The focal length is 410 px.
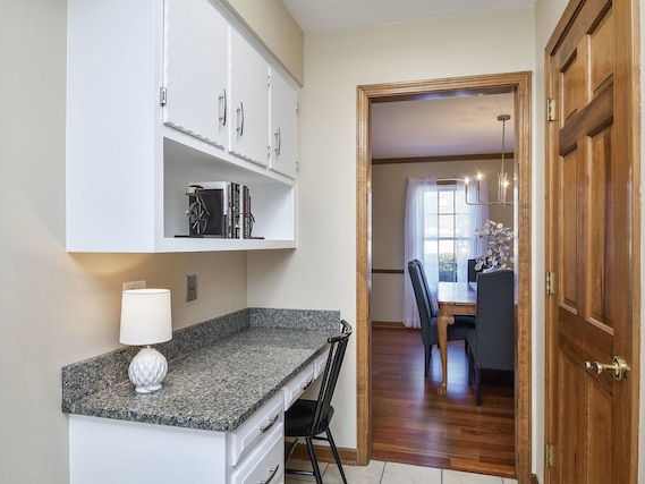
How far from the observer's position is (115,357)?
4.88 feet

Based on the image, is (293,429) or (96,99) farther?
(293,429)

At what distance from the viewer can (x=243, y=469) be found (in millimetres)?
1275

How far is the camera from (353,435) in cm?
241

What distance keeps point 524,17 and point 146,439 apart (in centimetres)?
259

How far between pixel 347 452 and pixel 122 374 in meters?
1.45

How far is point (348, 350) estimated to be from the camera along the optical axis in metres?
2.42

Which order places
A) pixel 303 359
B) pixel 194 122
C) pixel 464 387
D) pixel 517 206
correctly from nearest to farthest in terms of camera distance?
1. pixel 194 122
2. pixel 303 359
3. pixel 517 206
4. pixel 464 387

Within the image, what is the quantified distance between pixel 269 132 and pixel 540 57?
4.71 feet

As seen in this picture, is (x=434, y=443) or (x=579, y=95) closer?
(x=579, y=95)

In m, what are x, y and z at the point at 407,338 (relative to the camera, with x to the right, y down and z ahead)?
(1.15, 1.30, 5.50)

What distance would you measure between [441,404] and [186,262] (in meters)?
2.39

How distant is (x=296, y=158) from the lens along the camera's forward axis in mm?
2449

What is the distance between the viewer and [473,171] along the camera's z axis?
19.1ft

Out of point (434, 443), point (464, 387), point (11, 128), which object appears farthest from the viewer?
point (464, 387)

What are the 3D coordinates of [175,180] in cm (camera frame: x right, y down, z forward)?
(-65, -27, 184)

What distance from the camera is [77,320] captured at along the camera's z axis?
4.47 ft

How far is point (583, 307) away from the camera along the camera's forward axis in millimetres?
1451

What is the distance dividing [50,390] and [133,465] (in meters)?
0.33

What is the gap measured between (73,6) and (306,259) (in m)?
1.61

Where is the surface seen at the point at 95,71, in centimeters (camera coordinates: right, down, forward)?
(-70, -53, 130)

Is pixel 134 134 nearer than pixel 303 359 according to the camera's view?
Yes

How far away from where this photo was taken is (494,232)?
14.3 feet
